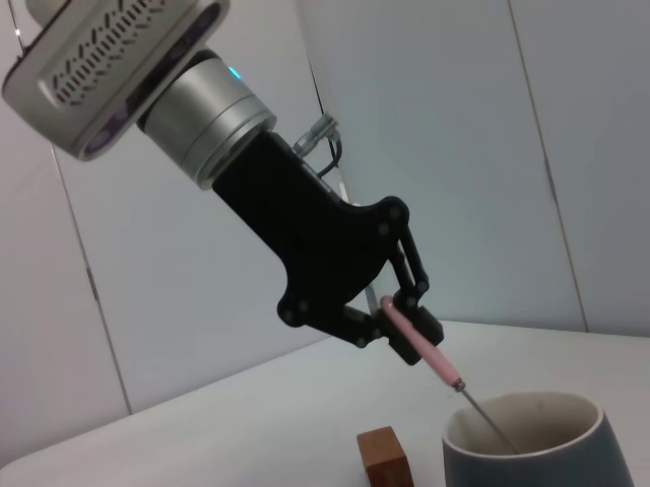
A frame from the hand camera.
- which is deeper point (455, 234) or point (465, 446)
- Point (455, 234).
- For this image, is point (621, 40) less than 100 cm away from the camera? (yes/no)
- Yes.
- Depth of point (371, 163) from the viewer?
- 101.2 cm.
